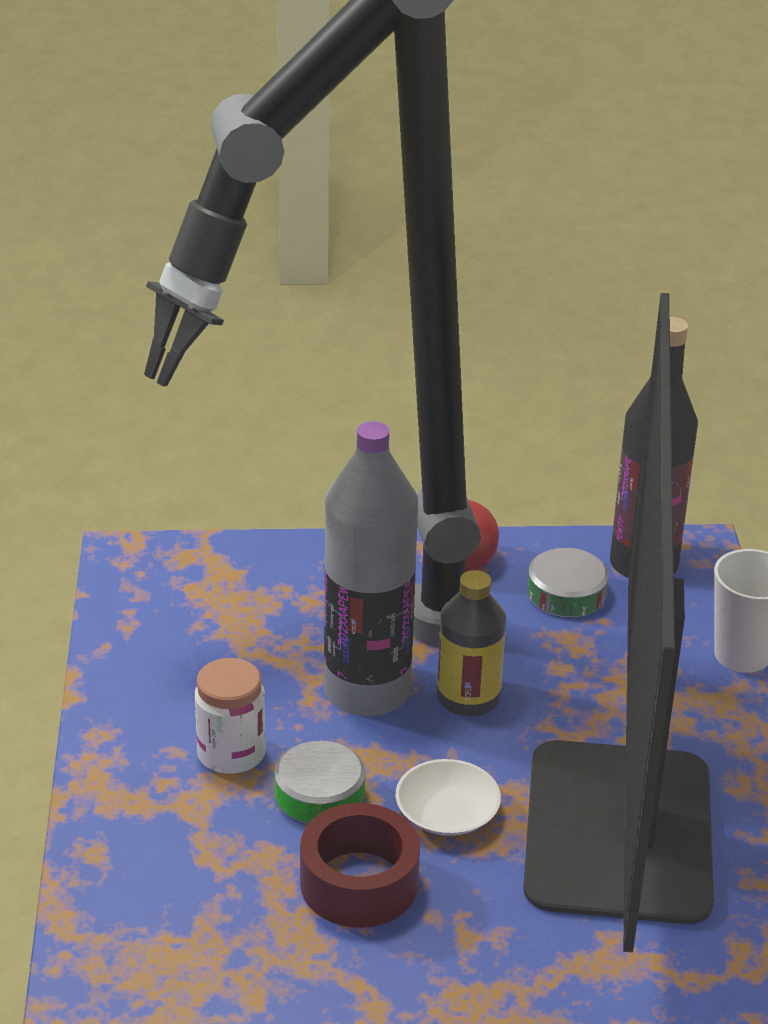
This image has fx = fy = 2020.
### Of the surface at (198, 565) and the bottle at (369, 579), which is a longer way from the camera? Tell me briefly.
The surface at (198, 565) is the more distant one.

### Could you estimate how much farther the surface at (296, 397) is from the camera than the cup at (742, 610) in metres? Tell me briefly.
By about 2.2 meters.

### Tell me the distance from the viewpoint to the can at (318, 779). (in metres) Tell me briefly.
It's roughly 1.9 meters from the lens.

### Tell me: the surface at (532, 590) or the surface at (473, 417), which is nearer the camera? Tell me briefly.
Should be the surface at (532, 590).

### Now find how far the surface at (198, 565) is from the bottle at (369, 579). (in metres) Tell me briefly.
I'd say 0.3 meters.

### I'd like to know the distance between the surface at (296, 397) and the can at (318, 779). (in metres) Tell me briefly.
I'd say 2.4 meters.

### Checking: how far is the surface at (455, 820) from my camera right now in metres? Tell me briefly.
Roughly 1.9 meters from the viewpoint.

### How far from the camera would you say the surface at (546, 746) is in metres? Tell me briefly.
The camera is 2.0 meters from the surface at (546, 746).

